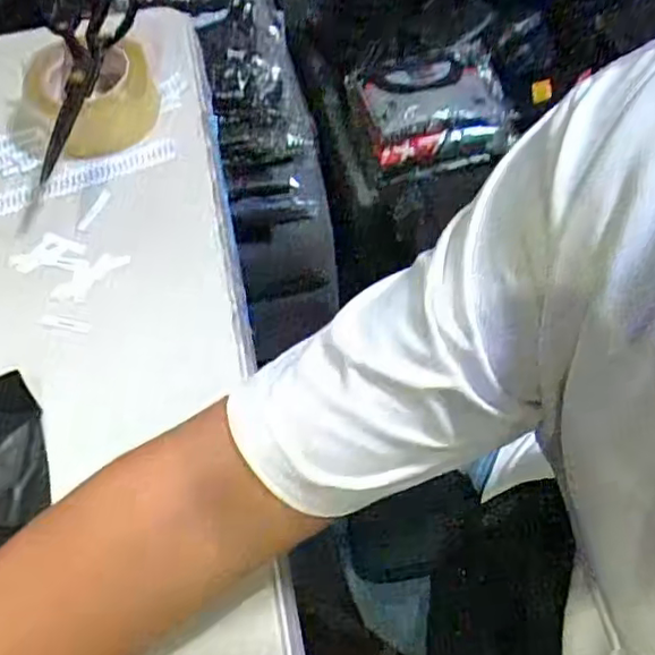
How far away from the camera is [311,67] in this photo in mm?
1284

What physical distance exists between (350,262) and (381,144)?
8.07 inches

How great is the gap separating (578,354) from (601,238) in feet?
0.16

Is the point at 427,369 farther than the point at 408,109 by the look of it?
No

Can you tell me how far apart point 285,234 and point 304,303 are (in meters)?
0.15

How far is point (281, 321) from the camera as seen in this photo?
113.8 centimetres

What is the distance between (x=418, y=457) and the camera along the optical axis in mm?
318

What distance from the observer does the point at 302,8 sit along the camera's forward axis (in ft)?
3.56

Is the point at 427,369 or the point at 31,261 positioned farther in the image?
the point at 31,261

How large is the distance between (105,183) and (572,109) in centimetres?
44.9

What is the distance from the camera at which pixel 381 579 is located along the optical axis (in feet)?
1.90

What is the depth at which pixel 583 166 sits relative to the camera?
26.0 cm

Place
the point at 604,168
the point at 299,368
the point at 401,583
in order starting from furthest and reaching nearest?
the point at 401,583 > the point at 299,368 > the point at 604,168

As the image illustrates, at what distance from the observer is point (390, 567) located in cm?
57.5

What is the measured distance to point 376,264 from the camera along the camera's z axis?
120.3 centimetres

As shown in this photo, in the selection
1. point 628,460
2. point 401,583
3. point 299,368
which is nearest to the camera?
point 628,460

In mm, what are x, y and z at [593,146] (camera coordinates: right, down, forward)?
(100, -68, 260)

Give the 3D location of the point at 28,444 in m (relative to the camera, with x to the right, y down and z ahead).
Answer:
(-0.208, 0.082, 0.482)

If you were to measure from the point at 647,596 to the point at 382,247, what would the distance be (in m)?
0.91

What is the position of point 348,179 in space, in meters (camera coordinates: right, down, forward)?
(0.032, -0.228, 1.064)

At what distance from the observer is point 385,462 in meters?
0.31

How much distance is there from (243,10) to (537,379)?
77.4 centimetres

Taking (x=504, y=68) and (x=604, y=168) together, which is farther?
(x=504, y=68)
